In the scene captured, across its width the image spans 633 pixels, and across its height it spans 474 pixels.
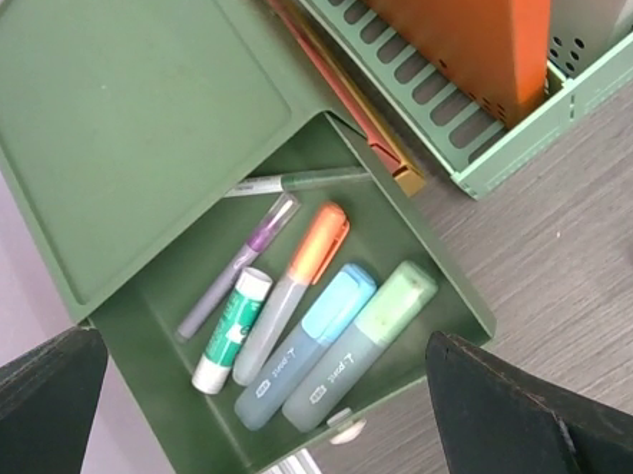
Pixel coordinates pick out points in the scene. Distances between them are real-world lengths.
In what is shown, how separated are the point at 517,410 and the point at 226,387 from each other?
0.888 feet

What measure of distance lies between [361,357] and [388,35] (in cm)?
28.6

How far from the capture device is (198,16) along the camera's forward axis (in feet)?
0.933

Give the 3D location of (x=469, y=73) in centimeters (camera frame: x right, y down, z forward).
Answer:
(10.1, -10.8, 39.1)

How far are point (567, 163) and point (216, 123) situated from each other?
0.268 meters

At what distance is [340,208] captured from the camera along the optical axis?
0.314 meters

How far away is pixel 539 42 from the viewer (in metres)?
0.293

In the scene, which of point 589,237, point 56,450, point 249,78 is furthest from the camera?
point 589,237

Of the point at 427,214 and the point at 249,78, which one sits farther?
the point at 427,214

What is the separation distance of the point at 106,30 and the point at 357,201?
6.58 inches

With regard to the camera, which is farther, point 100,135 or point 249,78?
point 100,135

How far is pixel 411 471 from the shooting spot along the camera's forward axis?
1.461ft

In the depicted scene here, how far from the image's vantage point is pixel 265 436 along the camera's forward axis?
33.4cm

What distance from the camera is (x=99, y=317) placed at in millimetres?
321

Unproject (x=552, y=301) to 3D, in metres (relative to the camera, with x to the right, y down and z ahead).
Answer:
(0.169, 0.047, 0.415)

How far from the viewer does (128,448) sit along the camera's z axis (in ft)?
1.392

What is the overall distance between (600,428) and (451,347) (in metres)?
0.051

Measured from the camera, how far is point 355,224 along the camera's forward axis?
0.317 meters

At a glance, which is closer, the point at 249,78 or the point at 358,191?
the point at 249,78

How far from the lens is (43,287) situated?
0.477 meters

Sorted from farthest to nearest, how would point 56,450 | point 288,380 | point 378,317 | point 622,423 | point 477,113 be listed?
point 477,113, point 288,380, point 378,317, point 56,450, point 622,423

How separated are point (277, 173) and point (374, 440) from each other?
251 mm

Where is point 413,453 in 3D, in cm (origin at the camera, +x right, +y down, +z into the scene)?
(7.8, 17.4, 44.6)
